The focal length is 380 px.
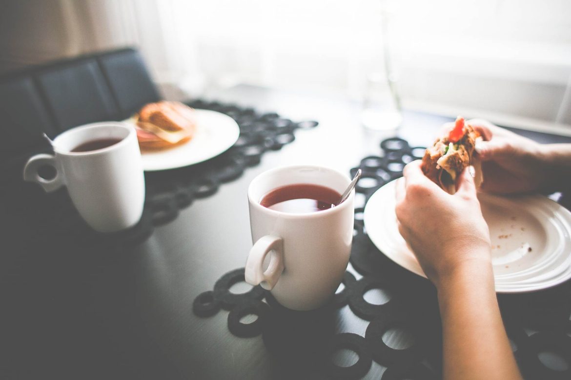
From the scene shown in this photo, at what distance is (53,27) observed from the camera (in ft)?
8.93

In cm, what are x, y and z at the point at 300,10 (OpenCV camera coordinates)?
(6, -76, 159)

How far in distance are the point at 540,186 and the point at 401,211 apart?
0.27 metres

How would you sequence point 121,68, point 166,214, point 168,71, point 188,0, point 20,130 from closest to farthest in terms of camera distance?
point 166,214, point 20,130, point 121,68, point 188,0, point 168,71

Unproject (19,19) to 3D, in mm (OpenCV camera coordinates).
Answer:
(-2048, -1312, 2887)

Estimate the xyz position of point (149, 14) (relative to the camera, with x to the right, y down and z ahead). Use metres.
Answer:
(-0.80, -1.03, 2.19)

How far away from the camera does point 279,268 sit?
0.38 meters

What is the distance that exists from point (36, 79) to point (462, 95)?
1384mm

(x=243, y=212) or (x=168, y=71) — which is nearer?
(x=243, y=212)

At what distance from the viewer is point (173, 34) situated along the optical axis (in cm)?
204

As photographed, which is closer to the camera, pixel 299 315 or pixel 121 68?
pixel 299 315

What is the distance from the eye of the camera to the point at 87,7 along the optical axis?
2.37 meters

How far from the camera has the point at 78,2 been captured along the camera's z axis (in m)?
2.40

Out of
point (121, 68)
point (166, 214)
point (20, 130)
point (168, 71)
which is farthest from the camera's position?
point (168, 71)

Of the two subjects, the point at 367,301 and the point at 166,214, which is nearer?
the point at 367,301

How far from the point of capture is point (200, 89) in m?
2.14

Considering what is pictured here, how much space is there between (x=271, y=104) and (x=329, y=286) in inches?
30.4

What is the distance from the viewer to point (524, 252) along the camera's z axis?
485mm

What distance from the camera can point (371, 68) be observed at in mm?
1500

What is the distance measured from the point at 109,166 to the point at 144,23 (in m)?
2.05

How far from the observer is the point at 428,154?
1.84ft

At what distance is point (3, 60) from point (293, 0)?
9.74ft

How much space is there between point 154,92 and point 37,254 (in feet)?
3.01
